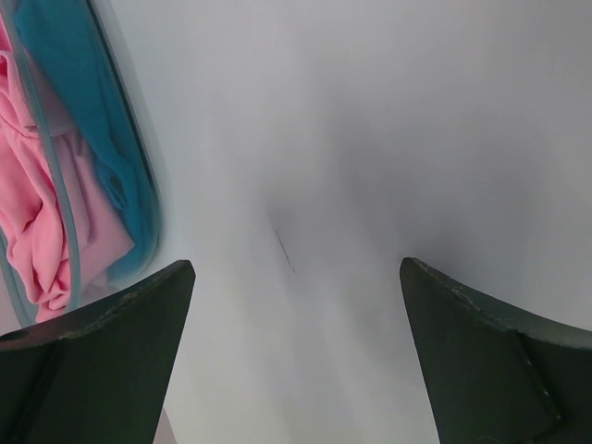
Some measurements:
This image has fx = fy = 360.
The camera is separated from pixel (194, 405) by 310 mm.
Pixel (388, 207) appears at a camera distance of 156 mm.
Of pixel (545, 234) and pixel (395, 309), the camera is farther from pixel (395, 309).
